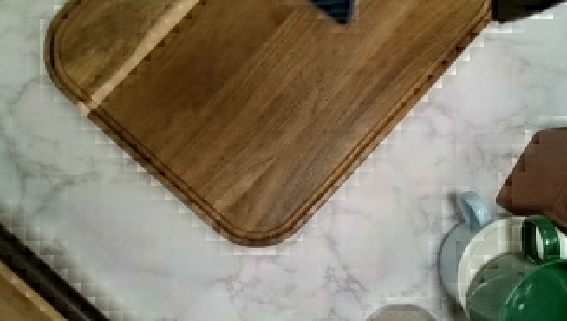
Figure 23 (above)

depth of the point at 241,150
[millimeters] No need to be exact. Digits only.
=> 522
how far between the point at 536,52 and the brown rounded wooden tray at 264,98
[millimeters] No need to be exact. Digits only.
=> 285
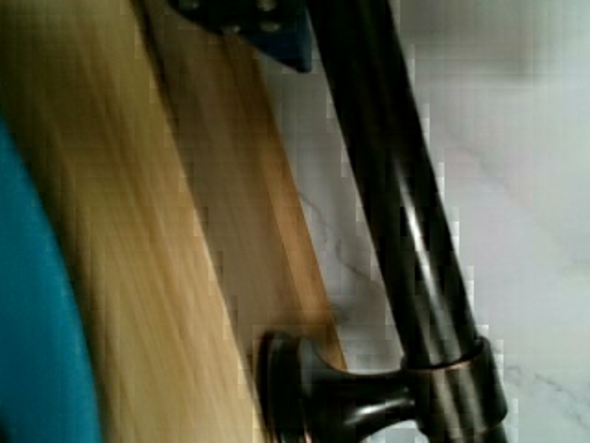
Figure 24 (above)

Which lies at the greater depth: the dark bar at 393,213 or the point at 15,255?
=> dark bar at 393,213
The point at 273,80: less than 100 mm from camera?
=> No
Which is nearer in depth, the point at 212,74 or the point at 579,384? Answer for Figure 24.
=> point at 212,74
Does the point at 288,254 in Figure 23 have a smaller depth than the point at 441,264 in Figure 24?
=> No
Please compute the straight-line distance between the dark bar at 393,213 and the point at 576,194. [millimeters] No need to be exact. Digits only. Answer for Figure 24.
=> 116
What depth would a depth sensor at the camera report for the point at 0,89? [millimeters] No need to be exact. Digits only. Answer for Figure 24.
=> 113
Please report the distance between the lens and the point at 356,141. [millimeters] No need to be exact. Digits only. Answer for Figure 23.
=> 520
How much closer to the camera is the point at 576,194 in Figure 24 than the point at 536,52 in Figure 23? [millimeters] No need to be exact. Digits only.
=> 315
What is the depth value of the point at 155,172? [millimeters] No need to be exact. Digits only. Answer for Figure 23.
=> 528
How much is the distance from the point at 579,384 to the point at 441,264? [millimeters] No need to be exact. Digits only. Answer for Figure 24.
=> 128
